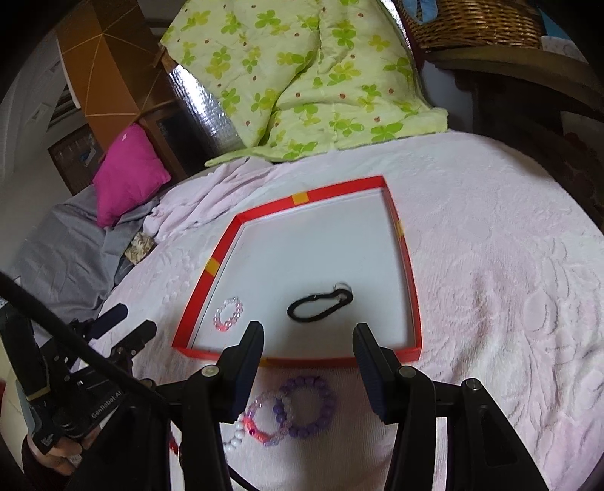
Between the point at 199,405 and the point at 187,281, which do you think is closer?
the point at 199,405

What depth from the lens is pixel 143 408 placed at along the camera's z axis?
5.2cm

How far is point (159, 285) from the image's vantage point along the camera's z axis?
41.4cm

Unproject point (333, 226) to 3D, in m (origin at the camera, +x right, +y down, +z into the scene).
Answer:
(0.038, -0.054, 0.314)

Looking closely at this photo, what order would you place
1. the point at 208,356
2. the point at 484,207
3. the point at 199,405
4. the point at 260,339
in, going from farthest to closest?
the point at 484,207 → the point at 208,356 → the point at 260,339 → the point at 199,405

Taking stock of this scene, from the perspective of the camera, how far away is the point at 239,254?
357mm

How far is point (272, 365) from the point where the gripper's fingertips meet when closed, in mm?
95

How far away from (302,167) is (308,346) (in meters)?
0.477

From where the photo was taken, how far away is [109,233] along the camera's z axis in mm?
611

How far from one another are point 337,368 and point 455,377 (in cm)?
10.1

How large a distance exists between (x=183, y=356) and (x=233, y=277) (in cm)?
13.3

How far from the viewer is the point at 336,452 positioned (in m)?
0.137

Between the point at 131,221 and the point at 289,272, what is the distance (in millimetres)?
765

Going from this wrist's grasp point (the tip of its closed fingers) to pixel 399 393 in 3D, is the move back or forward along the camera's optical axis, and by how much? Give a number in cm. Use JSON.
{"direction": "back", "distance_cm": 5.9}

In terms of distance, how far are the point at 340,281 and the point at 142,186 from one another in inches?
33.21

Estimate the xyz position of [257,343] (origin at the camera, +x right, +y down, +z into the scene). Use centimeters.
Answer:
(-2.3, 3.7, 10.4)

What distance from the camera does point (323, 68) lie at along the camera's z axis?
603mm

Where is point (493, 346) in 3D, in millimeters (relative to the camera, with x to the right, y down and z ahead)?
(158, 68, 139)

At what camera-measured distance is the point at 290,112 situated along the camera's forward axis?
70.2 cm

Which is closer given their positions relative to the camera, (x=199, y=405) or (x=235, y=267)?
(x=199, y=405)

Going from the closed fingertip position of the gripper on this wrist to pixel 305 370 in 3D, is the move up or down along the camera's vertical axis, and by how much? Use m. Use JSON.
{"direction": "down", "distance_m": 0.057}

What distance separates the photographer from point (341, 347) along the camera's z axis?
19.8cm

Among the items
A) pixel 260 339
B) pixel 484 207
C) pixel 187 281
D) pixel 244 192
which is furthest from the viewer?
pixel 244 192

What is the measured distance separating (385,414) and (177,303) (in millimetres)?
374

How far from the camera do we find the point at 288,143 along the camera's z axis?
0.686m

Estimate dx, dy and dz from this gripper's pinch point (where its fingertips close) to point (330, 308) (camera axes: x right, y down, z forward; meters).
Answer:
(0.023, 0.005, 0.096)
